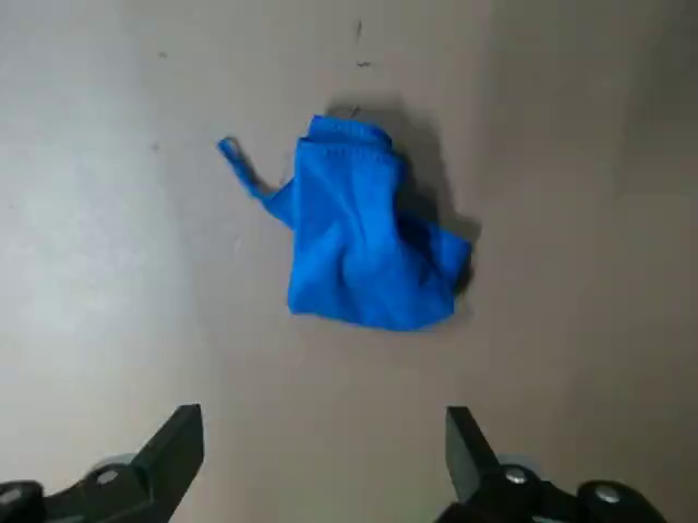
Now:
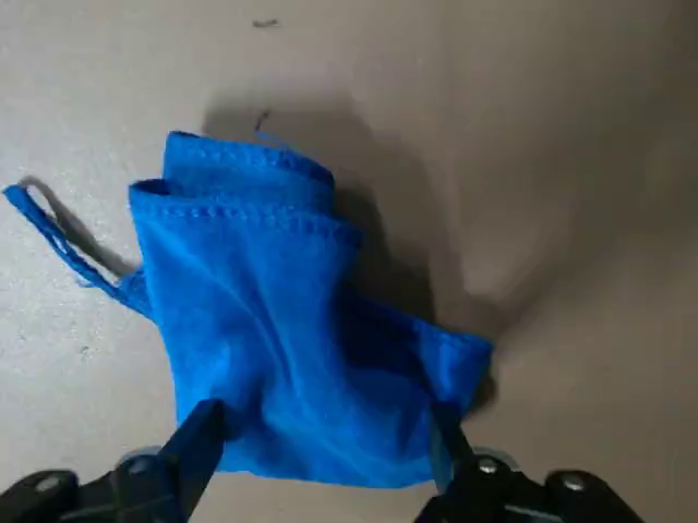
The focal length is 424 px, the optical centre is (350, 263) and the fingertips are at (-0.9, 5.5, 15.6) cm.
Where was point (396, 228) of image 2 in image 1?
[421, 177]
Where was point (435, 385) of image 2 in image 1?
[439, 266]
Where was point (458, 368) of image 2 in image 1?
[452, 254]
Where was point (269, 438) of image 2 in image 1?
[344, 290]
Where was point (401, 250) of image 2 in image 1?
[423, 189]
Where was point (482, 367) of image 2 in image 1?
[465, 256]
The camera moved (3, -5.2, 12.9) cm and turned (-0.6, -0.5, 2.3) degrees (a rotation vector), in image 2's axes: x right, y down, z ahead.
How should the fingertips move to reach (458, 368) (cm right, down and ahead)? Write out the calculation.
In image 1: (452, 254)
Lens distortion: small
With the camera's turn undone = (452, 254) rotated by (0.6, 0.5, -2.3) degrees = (455, 245)
Shift in y = 245 - 368 = -123 px
Pixels from centre = 245 - 263 = -18 px
Depth = (focal length * move down - pixels from centre * move ahead) / shift = (424 * (-5.2) - (-18) * 12.9) / (-123) = (-2204.8 - (-232.2)) / (-123) = -1972.6 / (-123) = 16.0 cm
Right of the camera = (x - centre x) * depth / focal length = (458 - 350) * 16.0 / 424 = 4.1 cm
Down from the camera = (y - centre y) * depth / focal length = (368 - 263) * 16.0 / 424 = 4.0 cm
Offset = (right, down, depth) - fingertips = (4.1, 4.0, 16.0) - (-0.9, 5.5, 15.6) = (5.0, -1.5, 0.4) cm
Would the fingertips close on that exact spot? maybe
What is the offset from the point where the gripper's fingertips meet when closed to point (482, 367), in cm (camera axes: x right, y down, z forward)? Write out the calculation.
In image 1: (465, 256)
Lens distortion: small
With the camera's turn undone = (465, 256) rotated by (0.6, 0.5, -2.3) degrees = (469, 247)
Shift in y = 247 - 367 = -120 px
Pixels from centre = 247 - 263 = -16 px
Depth = (focal length * move down - pixels from centre * move ahead) / shift = (424 * (-5.2) - (-16) * 12.9) / (-120) = (-2204.8 - (-206.4)) / (-120) = -1998.4 / (-120) = 16.7 cm
Right of the camera = (x - centre x) * depth / focal length = (482 - 350) * 16.7 / 424 = 5.2 cm
Down from the camera = (y - centre y) * depth / focal length = (367 - 263) * 16.7 / 424 = 4.1 cm
Offset = (right, down, depth) - fingertips = (5.2, 4.1, 16.7) - (-0.9, 5.5, 15.6) = (6.1, -1.4, 1.1) cm
Would the fingertips close on that exact spot? no
